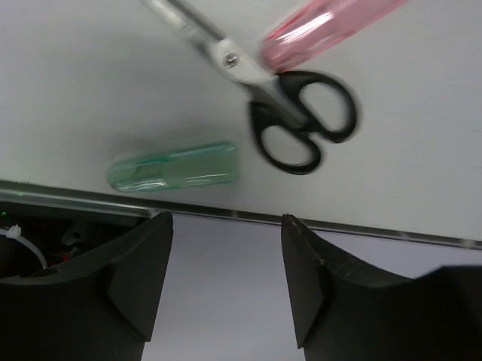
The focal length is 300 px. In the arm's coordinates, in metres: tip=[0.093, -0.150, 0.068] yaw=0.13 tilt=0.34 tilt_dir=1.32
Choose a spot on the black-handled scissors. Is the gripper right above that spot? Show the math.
Black-handled scissors: pixel (297, 124)
Spot straight below the gripper: (217, 169)
Offset right in the image ≈ 0.051 m
Offset up in the image ≈ 0.027 m
Image right, in the arm's axes = (cos(yaw), sin(yaw)) = (cos(0.13), sin(0.13)) = (0.992, 0.130)
Image up, in the arm's axes = (-sin(yaw), cos(yaw)) = (-0.130, 0.992)
Move = offset right * image right + offset up * image up = 0.051 * (0.992, 0.130) + 0.027 * (-0.130, 0.992) = (0.047, 0.033) m
Goal = tip + move = (0.093, -0.150) + (0.047, 0.033) = (0.140, -0.117) m
Length of the move = sqrt(0.047^2 + 0.033^2) = 0.057 m
Lined up (within 0.02 m)? 0.057 >= 0.02, so no
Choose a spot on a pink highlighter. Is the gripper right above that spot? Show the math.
Pink highlighter: pixel (324, 25)
Spot straight below the gripper: (217, 169)
Offset right in the image ≈ 0.056 m
Offset up in the image ≈ 0.082 m
Image right, in the arm's axes = (cos(yaw), sin(yaw)) = (cos(0.13), sin(0.13)) = (0.992, 0.130)
Image up, in the arm's axes = (-sin(yaw), cos(yaw)) = (-0.130, 0.992)
Move = offset right * image right + offset up * image up = 0.056 * (0.992, 0.130) + 0.082 * (-0.130, 0.992) = (0.045, 0.089) m
Goal = tip + move = (0.093, -0.150) + (0.045, 0.089) = (0.138, -0.061) m
Length of the move = sqrt(0.045^2 + 0.089^2) = 0.100 m
Lined up (within 0.02 m)? 0.100 >= 0.02, so no
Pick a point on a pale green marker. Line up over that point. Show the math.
Pale green marker: pixel (172, 168)
Spot straight below the gripper: (217, 169)
Offset right in the image ≈ -0.029 m
Offset up in the image ≈ 0.003 m
Image right, in the arm's axes = (cos(yaw), sin(yaw)) = (cos(0.13), sin(0.13)) = (0.992, 0.130)
Image up, in the arm's axes = (-sin(yaw), cos(yaw)) = (-0.130, 0.992)
Move = offset right * image right + offset up * image up = -0.029 * (0.992, 0.130) + 0.003 * (-0.130, 0.992) = (-0.029, -0.001) m
Goal = tip + move = (0.093, -0.150) + (-0.029, -0.001) = (0.064, -0.151) m
Length of the move = sqrt((-0.029)^2 + (-0.001)^2) = 0.029 m
Lined up before moving (within 0.02 m)? 0.029 >= 0.02, so no
